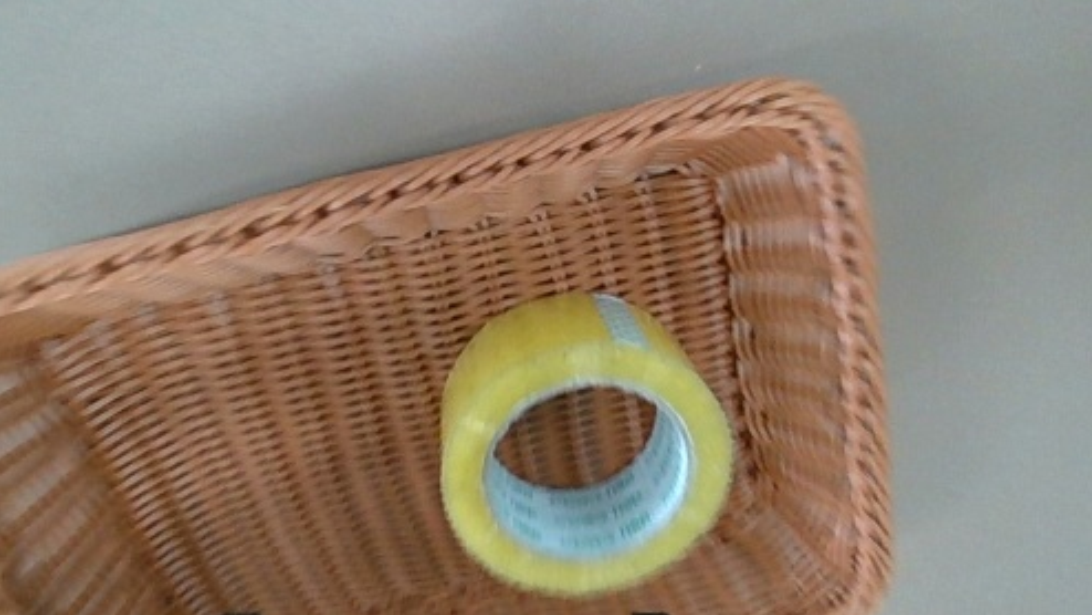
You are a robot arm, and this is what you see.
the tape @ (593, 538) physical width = 4.3 inches.
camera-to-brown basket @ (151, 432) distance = 13.9 inches.
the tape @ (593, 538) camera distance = 13.9 inches.
